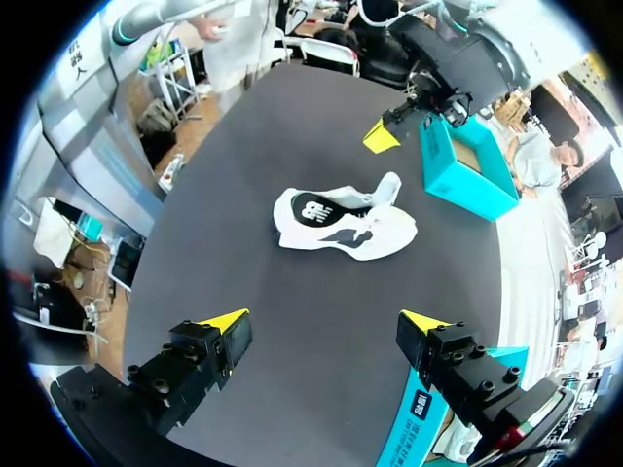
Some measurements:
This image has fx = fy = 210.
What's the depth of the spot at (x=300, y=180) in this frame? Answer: roughly 18.0 in
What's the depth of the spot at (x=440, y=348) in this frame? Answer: roughly 2.4 in
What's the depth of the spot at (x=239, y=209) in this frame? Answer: roughly 16.2 in
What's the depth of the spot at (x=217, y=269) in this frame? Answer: roughly 14.2 in
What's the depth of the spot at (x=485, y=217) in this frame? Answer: roughly 20.4 in
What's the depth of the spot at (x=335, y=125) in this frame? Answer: roughly 21.5 in
